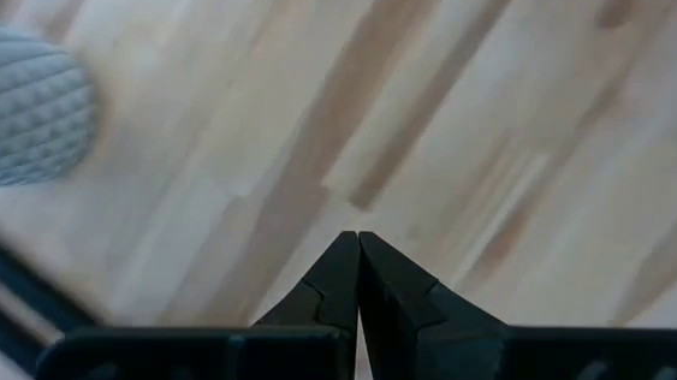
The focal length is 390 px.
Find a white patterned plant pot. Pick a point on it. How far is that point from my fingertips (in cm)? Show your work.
Where the fingertips would meet: at (363, 252), depth ≈ 11.0 cm
White patterned plant pot: at (16, 90), depth ≈ 26.6 cm
Forward = object depth - fingertip depth = 26.6 - 11.0 = 15.6 cm
Right of the fingertips ≈ -22.5 cm
Down from the fingertips ≈ -8.3 cm
Distance = √(forward² + right² + down²) = √(15.6² + (-22.5)² + (-8.3)²) = 28.6 cm
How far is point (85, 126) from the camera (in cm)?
33.5
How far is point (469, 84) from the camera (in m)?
0.294
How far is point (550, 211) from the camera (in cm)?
28.8
